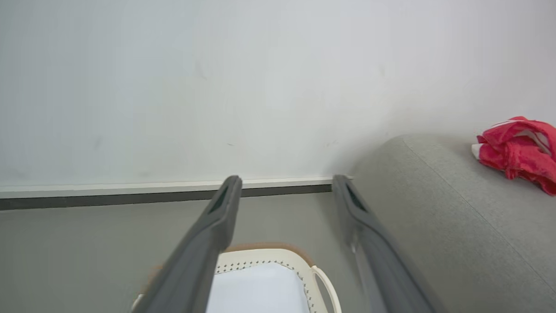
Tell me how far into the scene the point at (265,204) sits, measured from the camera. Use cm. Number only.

70.4

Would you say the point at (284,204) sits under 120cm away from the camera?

yep

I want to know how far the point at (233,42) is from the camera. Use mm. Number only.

438

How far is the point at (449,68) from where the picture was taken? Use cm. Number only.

61.4

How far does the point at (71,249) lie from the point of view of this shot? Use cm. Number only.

47.8

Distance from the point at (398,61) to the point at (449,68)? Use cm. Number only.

18.4

